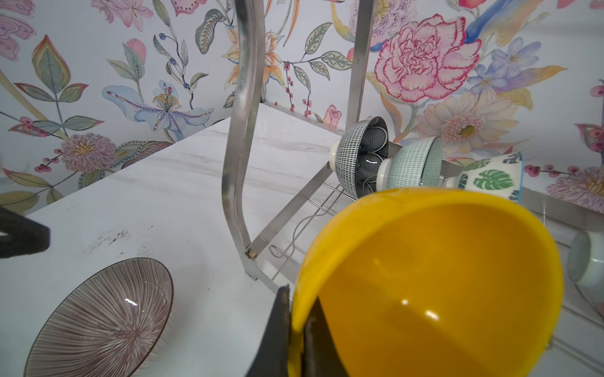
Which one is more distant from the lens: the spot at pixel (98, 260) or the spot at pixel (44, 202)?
spot at pixel (44, 202)

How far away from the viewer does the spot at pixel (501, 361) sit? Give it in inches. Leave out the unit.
3.8

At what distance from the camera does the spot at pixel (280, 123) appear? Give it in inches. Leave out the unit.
21.9

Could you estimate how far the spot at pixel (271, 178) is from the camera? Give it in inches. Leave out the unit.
16.1

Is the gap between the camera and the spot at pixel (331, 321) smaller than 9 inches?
Yes

